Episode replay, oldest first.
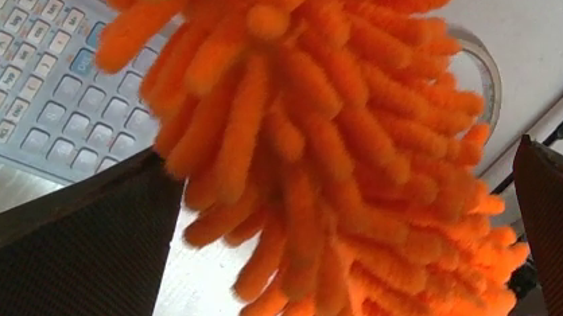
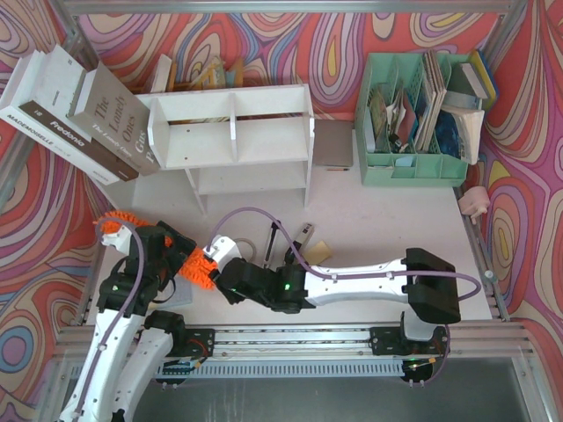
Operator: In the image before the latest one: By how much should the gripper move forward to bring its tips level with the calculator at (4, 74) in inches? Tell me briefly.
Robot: Close to 2.2 inches.
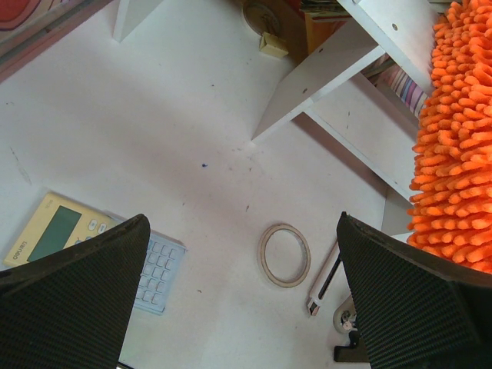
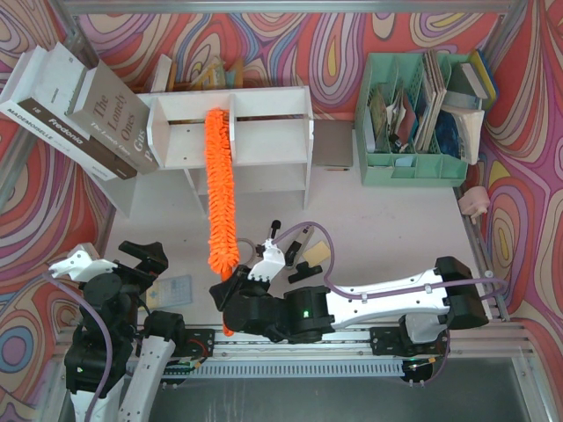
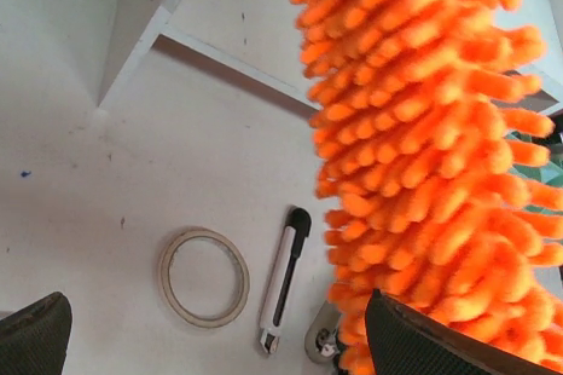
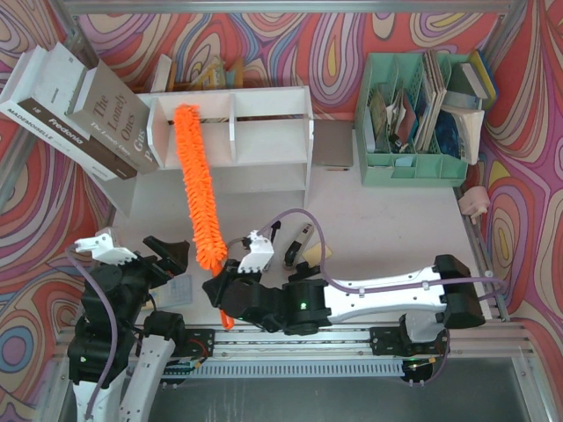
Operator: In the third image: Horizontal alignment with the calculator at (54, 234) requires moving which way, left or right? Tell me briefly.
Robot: The answer is left.
